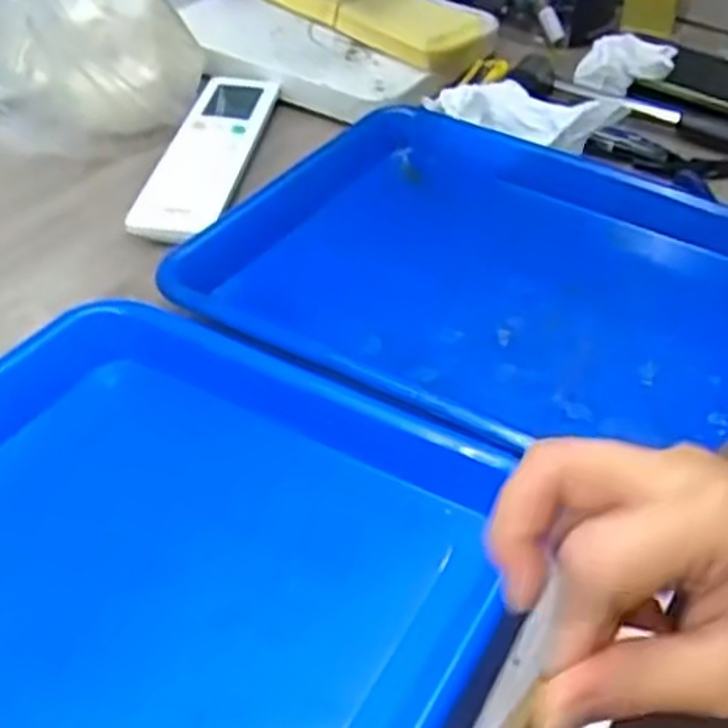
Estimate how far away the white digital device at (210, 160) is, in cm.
56.7
